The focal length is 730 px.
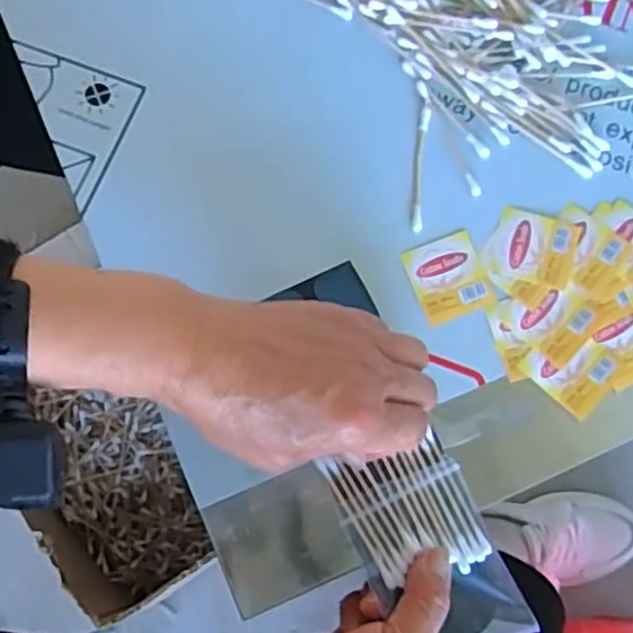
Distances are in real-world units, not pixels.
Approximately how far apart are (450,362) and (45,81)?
277mm

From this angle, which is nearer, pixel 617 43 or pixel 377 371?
pixel 377 371

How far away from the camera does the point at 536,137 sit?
1.359 ft

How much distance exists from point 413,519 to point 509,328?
113 mm

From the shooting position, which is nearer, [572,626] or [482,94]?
[482,94]

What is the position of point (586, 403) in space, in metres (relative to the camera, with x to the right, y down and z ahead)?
(0.140, 0.045, 0.376)

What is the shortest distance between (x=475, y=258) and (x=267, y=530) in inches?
7.11

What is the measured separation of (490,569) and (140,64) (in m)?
0.334

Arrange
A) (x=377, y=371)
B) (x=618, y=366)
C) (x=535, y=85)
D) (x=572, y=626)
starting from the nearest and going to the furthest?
(x=377, y=371)
(x=618, y=366)
(x=535, y=85)
(x=572, y=626)

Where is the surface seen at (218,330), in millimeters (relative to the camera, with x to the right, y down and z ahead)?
(-41, 6, 305)

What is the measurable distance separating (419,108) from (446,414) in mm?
173

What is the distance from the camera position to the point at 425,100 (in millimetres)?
418

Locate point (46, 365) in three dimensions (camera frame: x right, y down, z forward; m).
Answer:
(-0.101, 0.018, 0.275)

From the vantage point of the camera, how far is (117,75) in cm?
42.3

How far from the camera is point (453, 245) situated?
0.399m

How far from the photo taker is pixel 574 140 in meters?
0.411

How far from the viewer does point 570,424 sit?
0.375 m

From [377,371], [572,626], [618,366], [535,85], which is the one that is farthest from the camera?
[572,626]

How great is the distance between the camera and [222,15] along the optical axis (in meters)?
0.436

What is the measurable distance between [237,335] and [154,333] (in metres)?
0.035

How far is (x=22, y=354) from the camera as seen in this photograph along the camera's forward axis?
268 mm

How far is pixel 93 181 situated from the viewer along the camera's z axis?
1.341ft

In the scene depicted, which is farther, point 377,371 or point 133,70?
point 133,70
